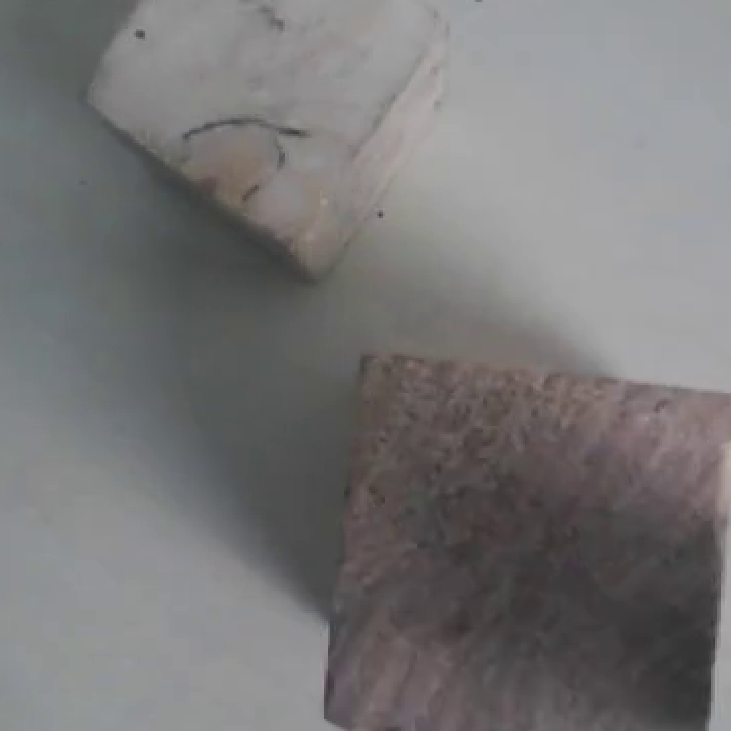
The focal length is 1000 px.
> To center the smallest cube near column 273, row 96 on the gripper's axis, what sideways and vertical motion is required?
Move the gripper 0.7 inches to the left and 2.5 inches up.
